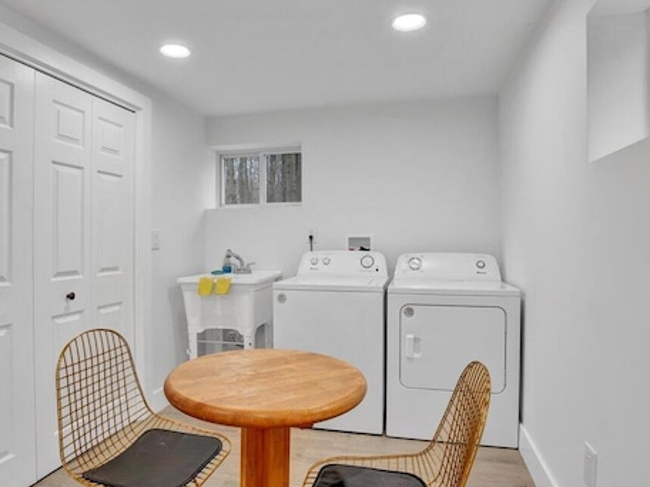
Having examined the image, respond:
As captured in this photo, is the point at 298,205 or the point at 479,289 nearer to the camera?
the point at 479,289

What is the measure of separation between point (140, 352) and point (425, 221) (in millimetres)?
2120

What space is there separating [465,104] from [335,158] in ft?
3.31

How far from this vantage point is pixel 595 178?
1424 millimetres

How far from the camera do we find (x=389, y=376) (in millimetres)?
2533

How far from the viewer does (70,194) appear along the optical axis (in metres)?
2.17

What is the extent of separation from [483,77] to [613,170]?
5.37 feet

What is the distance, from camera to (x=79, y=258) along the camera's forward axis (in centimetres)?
224

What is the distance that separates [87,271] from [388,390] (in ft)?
5.93

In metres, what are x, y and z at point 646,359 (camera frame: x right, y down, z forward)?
(0.83, 0.30, 1.12)

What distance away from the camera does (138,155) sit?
2661 millimetres

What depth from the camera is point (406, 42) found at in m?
2.21

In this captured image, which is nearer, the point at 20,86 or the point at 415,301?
the point at 20,86

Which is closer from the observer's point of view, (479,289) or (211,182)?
(479,289)

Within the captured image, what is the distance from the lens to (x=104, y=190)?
240cm

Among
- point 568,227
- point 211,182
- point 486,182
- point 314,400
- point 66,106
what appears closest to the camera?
point 314,400

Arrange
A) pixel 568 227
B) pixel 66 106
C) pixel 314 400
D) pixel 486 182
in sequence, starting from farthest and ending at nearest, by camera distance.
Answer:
pixel 486 182
pixel 66 106
pixel 568 227
pixel 314 400

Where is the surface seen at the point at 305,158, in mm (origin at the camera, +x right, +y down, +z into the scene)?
(-151, -663, 3357)

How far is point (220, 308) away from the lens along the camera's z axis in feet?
9.50

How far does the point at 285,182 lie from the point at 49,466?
2387mm

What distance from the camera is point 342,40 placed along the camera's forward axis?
7.15 ft

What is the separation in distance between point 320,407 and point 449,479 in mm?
386

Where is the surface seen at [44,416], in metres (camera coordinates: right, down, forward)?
(-1.34, 0.83, 2.04)
